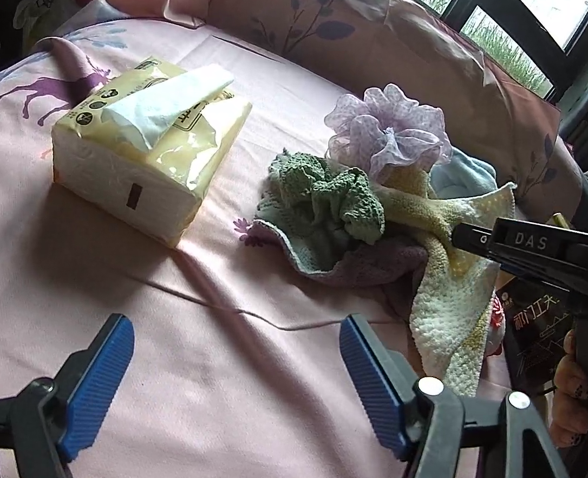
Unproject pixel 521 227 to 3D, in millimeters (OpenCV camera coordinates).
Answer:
(112, -5, 134)

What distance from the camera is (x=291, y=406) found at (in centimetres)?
15.9

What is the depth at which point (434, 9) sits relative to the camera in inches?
39.69

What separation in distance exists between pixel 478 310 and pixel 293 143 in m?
0.224

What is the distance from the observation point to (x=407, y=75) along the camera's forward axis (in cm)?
51.8

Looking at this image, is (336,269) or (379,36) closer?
(336,269)

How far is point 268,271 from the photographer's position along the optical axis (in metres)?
0.206

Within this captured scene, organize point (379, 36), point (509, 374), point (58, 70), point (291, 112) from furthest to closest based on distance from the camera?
point (379, 36)
point (291, 112)
point (509, 374)
point (58, 70)

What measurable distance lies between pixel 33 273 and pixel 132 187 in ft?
0.230

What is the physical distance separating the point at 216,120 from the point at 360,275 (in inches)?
5.60

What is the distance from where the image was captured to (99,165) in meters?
0.146

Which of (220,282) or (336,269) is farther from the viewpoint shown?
(336,269)

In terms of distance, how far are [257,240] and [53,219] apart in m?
0.128

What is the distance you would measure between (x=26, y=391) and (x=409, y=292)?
23.5 centimetres

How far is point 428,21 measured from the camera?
1.680 ft

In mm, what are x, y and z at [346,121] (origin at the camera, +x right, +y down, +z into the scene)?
(50, -105, 286)

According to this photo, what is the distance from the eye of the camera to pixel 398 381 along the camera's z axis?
0.264 feet

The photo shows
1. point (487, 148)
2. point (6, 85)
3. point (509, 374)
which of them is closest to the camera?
point (6, 85)

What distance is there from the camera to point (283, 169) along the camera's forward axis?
0.233 metres

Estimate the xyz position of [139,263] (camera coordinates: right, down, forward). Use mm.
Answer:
(-83, 14, 166)

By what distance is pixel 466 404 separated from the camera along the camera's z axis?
7.2 cm

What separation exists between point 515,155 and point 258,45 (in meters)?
0.579

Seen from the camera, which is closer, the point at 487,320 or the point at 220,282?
the point at 220,282
